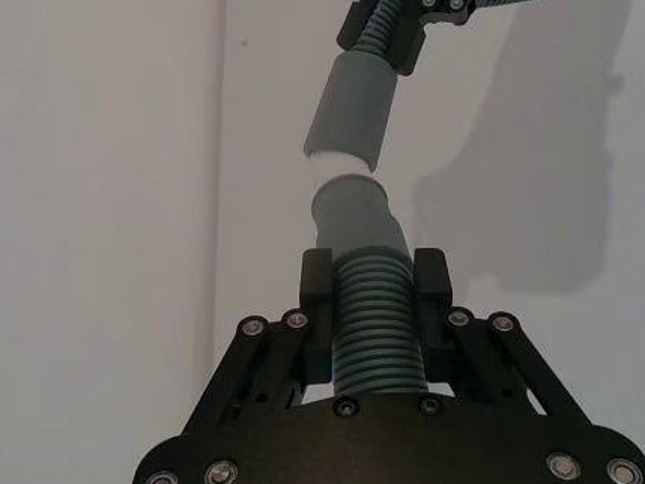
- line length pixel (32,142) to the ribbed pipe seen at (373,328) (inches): 14.5
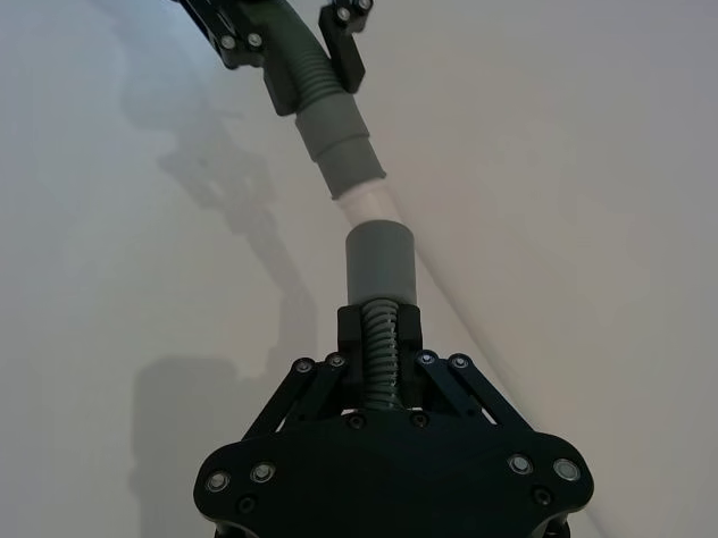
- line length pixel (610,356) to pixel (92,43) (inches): 20.4
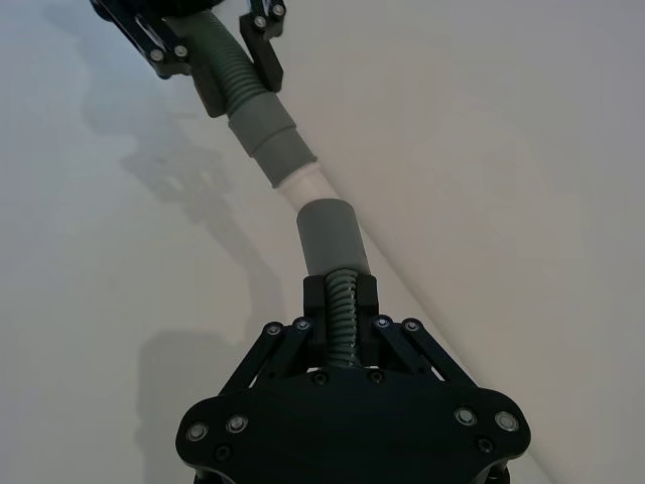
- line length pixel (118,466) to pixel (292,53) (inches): 19.5
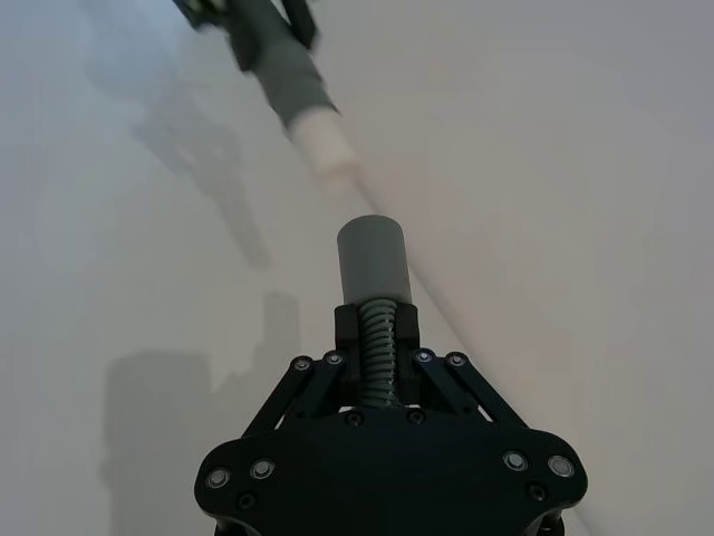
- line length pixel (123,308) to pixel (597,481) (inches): 15.7
